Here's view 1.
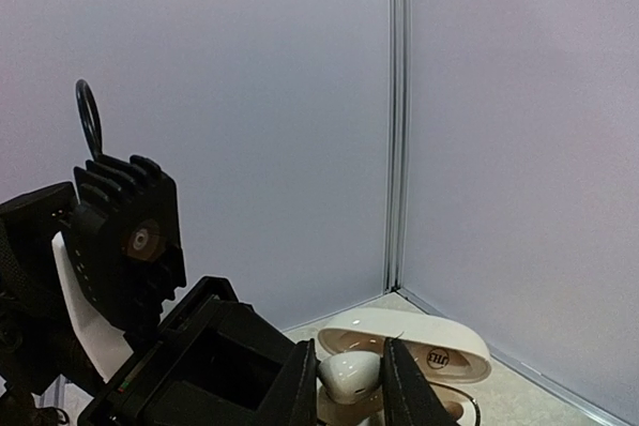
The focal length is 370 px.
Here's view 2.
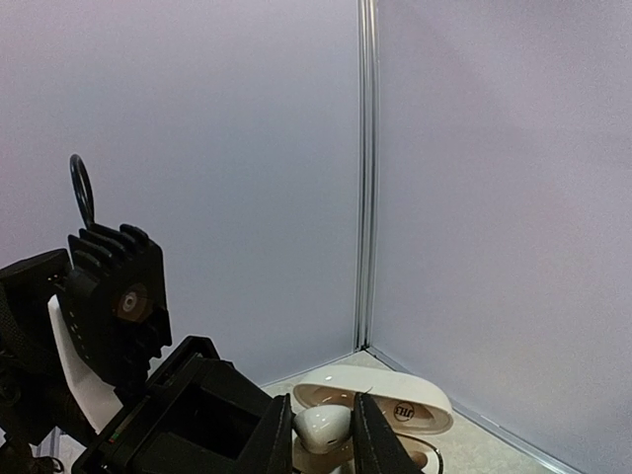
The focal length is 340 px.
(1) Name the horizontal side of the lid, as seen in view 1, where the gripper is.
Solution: left
